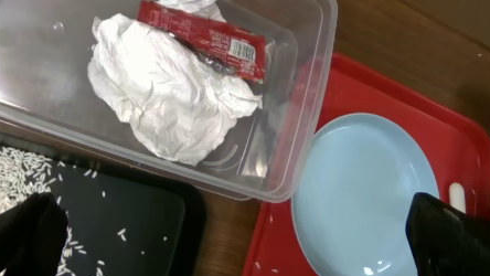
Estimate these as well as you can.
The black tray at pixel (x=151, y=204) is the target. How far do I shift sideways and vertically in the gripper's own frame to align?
left by 75 millimetres and down by 162 millimetres
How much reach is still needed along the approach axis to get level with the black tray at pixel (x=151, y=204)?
roughly 166 millimetres
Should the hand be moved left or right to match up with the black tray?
left
